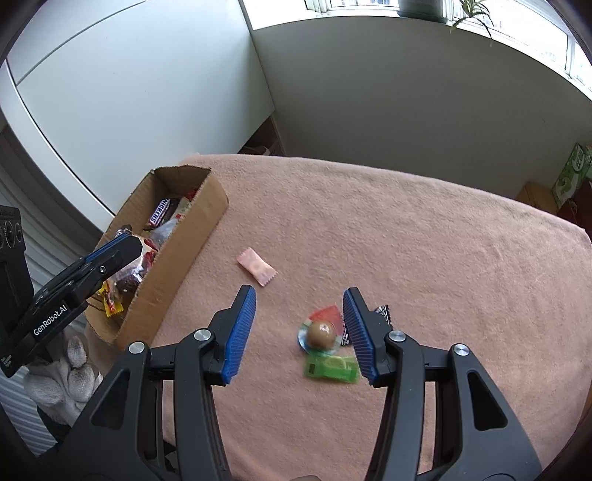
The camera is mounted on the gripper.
I want to know how far the pink cloth at (407, 241) is from the camera.
Roughly 22.7 centimeters.
depth check: the green packet at (332, 367) vs the cardboard box at (173, 259), which is farther
Farther: the cardboard box
In the actual world, the green packet at (332, 367) is how far from the round brown candy at (320, 332)?
Straight line: 3.4 centimeters.
Please tell me the depth of the round brown candy at (320, 332) as seen from the camera.
18.3 centimeters.
